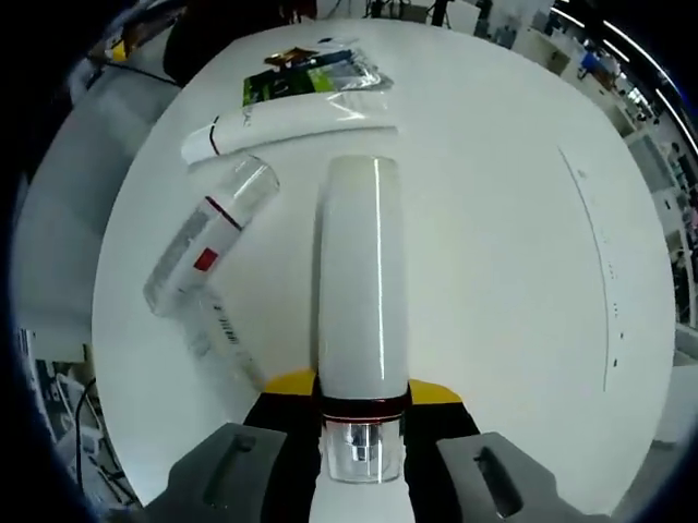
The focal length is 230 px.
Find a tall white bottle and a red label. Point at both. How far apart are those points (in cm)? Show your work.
Tall white bottle: at (361, 283), depth: about 10.1 cm
Red label: at (205, 260), depth: about 12.0 cm
Offset in the image plane: about 9.7 cm
Depth offset = 12.0 - 10.1 = 1.9 cm
Total distance = sqrt(offset in the image plane^2 + depth offset^2) = sqrt(9.7^2 + 1.9^2) = 9.9 cm
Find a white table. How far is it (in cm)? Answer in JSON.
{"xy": [491, 218], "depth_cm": 14.9}
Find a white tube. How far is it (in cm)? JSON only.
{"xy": [295, 120], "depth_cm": 14.5}
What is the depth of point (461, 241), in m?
0.143
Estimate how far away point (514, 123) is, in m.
0.182
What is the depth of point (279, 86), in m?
0.180
